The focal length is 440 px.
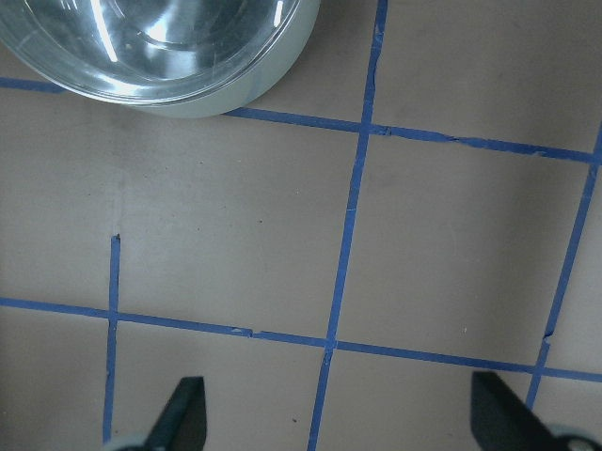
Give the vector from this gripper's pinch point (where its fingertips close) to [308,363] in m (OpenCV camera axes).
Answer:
(-0.006, 0.098, 0.333)

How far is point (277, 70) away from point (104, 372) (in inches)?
15.29

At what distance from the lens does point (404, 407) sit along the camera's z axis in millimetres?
502

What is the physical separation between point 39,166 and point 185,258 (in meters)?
0.179

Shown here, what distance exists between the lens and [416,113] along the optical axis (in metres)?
0.433

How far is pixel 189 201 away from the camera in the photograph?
18.06 inches

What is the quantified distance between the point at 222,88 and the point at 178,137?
0.158m

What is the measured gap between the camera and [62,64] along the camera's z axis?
0.313 metres

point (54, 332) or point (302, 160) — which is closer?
point (302, 160)

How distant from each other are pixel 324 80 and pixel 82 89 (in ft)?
0.721

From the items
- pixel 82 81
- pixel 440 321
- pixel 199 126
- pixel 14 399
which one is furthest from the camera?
pixel 14 399

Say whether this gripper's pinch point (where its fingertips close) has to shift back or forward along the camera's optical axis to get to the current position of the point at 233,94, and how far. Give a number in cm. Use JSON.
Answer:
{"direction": "forward", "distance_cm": 20.4}

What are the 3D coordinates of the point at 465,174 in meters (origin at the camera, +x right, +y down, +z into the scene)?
(0.165, -0.052, 0.444)

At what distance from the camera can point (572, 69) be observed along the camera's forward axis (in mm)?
420

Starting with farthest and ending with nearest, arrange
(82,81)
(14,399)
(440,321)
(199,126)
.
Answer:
(14,399) → (440,321) → (199,126) → (82,81)

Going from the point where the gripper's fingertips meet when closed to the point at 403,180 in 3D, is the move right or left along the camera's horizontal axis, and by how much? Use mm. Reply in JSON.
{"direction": "right", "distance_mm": 91}

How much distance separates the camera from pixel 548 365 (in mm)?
487

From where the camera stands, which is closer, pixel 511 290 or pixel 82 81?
pixel 82 81

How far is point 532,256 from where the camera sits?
461 millimetres

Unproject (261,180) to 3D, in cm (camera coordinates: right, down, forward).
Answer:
(-4.3, -4.6, 45.2)

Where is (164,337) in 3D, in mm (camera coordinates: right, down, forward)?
(-156, 127, 493)

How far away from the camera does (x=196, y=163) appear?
45.0cm

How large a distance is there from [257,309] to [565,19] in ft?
1.383

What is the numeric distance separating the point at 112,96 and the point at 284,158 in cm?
18.1

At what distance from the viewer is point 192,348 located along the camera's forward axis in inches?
19.46

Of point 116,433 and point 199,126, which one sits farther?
point 116,433

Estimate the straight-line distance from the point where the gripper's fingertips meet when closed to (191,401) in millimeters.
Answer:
55
